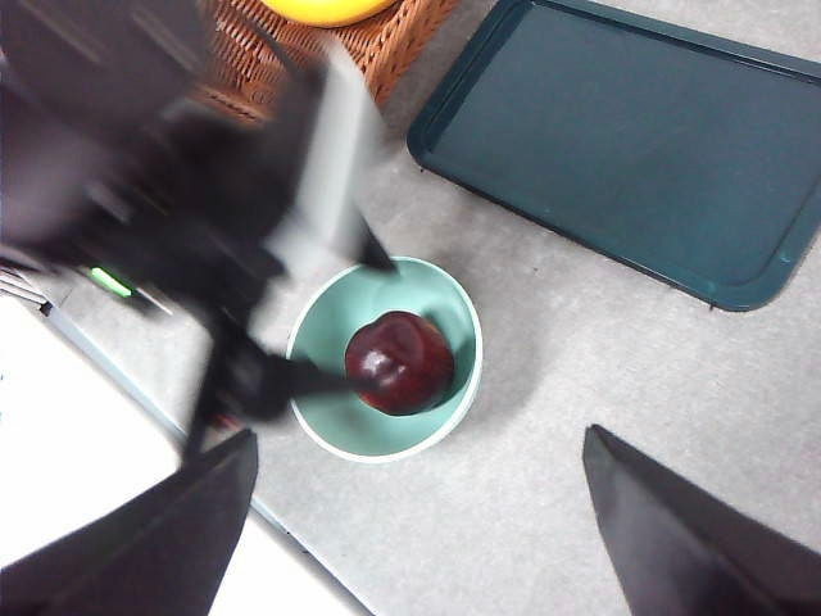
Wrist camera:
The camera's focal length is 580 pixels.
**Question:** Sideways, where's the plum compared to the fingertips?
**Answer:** Left 12 mm.

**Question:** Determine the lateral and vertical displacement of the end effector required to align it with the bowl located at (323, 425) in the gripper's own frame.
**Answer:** Left 57 mm; down 116 mm.

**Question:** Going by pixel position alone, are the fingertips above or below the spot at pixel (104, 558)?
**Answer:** Above.

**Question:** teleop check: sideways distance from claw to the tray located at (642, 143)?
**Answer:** Right 142 mm.

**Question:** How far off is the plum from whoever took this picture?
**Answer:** 318 mm.

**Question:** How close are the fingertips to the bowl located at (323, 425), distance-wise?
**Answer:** 228 mm.

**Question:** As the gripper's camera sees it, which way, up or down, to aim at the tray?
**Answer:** Up.

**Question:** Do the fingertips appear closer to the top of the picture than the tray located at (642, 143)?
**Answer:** No.

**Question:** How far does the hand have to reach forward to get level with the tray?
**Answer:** 282 mm.

